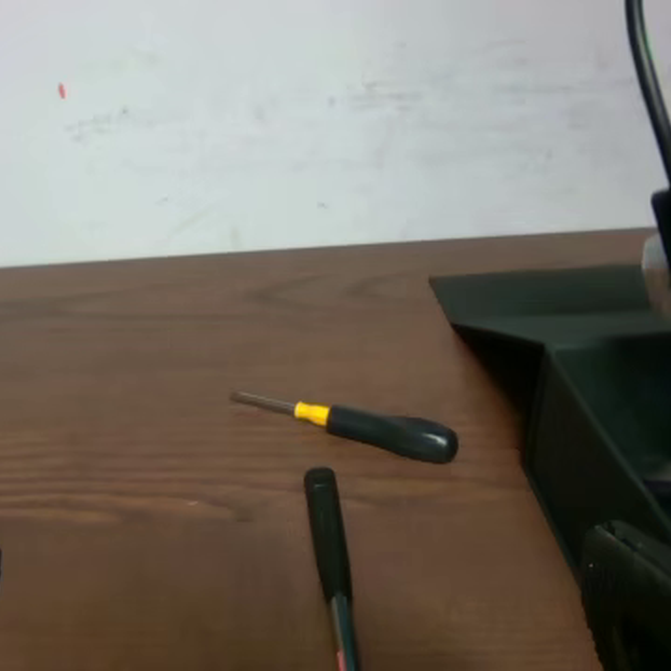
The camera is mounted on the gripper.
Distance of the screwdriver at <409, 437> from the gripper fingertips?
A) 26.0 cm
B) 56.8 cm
A
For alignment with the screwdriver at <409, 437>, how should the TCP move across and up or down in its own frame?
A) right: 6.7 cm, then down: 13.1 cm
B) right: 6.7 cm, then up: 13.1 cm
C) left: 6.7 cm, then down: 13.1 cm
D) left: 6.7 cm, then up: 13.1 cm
A
